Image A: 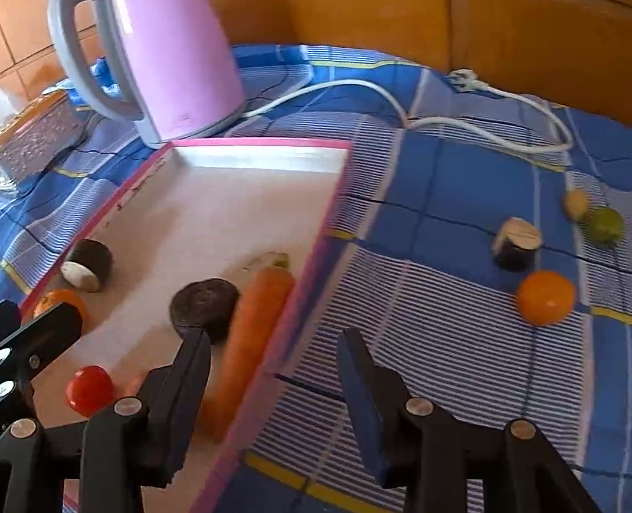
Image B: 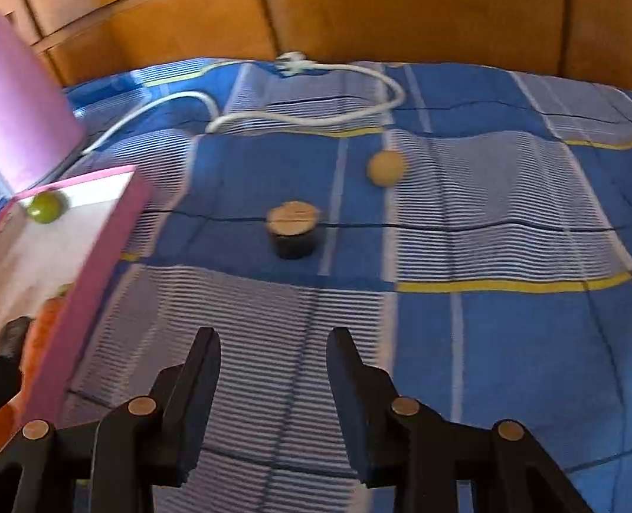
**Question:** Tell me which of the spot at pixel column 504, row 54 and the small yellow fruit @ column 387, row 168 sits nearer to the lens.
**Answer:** the small yellow fruit @ column 387, row 168

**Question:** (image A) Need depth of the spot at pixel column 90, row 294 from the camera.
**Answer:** 9.2 in

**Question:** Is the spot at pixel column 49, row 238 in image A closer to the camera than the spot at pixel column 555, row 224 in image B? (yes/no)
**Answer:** no

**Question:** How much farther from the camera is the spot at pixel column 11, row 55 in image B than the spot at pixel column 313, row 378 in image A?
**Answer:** 2.5 in

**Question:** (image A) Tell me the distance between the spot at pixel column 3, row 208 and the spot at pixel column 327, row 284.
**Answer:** 19.3 in

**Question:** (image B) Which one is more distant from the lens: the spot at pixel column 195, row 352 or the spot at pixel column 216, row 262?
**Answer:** the spot at pixel column 216, row 262

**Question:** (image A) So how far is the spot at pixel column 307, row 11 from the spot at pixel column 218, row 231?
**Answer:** 14.1 in

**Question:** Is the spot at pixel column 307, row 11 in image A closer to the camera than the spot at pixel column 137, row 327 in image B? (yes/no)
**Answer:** no

